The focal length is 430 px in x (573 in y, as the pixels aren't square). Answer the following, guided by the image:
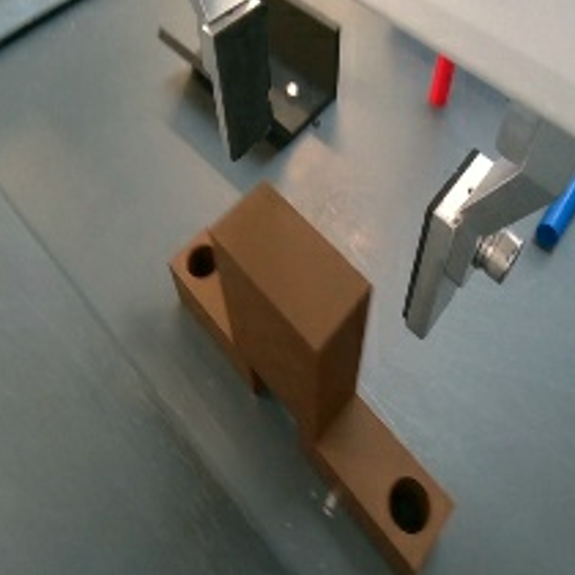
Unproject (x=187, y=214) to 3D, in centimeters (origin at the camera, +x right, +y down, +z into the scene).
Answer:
(-7.2, -3.9, 31.3)

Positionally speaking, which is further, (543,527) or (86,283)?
(86,283)

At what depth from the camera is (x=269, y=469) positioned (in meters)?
0.230

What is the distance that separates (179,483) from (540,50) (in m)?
0.195

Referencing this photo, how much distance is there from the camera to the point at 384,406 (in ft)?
0.796

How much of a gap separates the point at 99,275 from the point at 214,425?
118 millimetres

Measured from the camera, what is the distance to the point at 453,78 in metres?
0.371

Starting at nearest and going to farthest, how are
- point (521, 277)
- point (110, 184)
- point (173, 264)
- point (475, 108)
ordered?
point (173, 264) → point (521, 277) → point (110, 184) → point (475, 108)

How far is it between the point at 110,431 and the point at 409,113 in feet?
0.937

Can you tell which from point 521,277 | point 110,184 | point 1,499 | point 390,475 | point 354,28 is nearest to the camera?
point 1,499

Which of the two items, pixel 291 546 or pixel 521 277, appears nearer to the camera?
pixel 291 546

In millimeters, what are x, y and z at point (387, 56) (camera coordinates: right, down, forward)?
(91, -158, 388)

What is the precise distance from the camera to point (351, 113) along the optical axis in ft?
1.165

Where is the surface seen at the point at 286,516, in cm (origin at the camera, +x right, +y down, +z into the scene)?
(-0.1, 8.9, 21.9)

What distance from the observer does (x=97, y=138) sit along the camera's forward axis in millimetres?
353

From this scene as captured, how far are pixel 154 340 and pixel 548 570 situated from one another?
0.235m

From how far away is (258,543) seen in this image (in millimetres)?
199

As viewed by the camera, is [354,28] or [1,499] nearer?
[1,499]

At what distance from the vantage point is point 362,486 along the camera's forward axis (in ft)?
0.635

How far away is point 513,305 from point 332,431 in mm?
145

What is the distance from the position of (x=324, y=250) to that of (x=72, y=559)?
126 mm

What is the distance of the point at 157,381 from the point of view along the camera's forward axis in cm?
25.6

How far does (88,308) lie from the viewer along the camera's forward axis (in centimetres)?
28.0
